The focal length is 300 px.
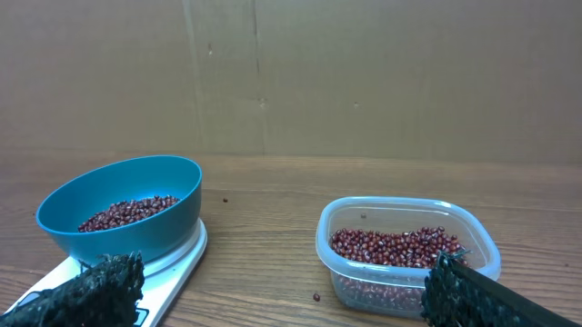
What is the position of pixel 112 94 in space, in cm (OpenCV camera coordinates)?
(-40.1, -15.3, 66.6)

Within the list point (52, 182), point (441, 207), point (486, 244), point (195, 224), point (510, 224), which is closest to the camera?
point (486, 244)

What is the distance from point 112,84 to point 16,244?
0.382 metres

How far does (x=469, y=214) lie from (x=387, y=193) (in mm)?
183

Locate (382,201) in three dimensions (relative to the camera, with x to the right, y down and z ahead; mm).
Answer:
(107, 45, 337)

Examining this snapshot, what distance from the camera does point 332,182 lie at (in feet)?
1.731

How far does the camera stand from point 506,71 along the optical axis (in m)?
0.510

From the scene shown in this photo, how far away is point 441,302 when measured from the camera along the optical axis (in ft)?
0.291

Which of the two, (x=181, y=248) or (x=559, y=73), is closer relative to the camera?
(x=181, y=248)

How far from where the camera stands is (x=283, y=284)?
1.062 feet

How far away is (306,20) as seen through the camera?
1.764 feet

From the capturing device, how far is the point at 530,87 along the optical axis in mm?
513

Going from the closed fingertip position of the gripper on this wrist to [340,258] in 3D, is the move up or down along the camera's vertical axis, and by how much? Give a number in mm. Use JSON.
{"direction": "down", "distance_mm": 49}

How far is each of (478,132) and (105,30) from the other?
0.777 metres

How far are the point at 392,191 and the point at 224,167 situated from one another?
32.8cm

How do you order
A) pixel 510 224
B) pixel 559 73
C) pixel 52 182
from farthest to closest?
pixel 52 182
pixel 559 73
pixel 510 224

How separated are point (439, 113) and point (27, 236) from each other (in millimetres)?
709

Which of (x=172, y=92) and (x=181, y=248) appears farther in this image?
(x=172, y=92)

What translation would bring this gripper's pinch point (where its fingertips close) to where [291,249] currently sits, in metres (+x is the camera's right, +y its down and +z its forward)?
(0.004, 0.076, 0.280)

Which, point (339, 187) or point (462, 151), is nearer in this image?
point (339, 187)

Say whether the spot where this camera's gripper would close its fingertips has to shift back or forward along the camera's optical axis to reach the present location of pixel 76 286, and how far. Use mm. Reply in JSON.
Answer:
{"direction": "back", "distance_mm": 27}

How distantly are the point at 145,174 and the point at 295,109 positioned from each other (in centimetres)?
31.6

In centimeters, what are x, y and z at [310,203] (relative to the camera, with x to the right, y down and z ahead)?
(3.5, 6.5, 47.1)

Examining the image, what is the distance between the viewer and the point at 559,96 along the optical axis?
0.510m

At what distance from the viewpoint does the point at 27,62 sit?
0.673 metres

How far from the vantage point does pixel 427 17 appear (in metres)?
0.501

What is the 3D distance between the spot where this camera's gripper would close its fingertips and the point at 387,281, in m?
0.181
